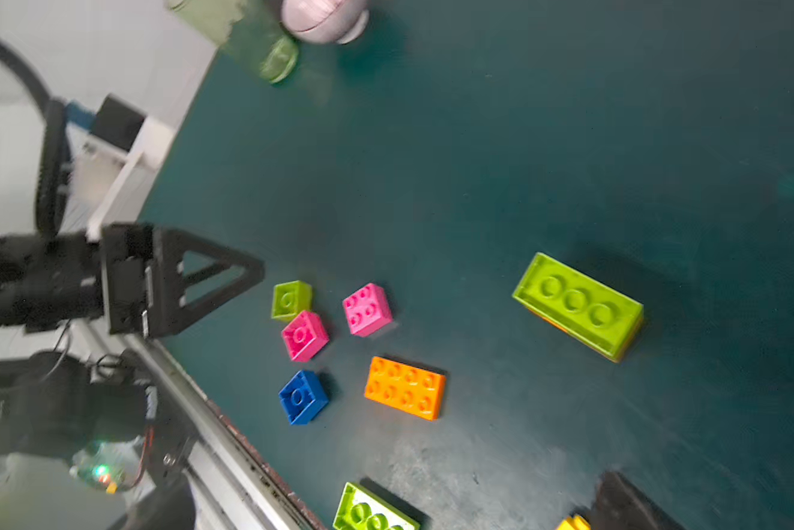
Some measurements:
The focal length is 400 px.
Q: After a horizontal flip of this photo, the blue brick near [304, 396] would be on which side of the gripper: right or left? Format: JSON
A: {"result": "right"}
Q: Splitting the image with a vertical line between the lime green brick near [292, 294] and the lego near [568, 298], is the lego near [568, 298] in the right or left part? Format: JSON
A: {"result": "right"}
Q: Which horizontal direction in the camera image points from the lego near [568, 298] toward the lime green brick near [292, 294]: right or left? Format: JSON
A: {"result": "left"}
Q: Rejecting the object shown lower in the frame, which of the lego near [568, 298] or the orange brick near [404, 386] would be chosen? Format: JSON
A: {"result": "the lego"}
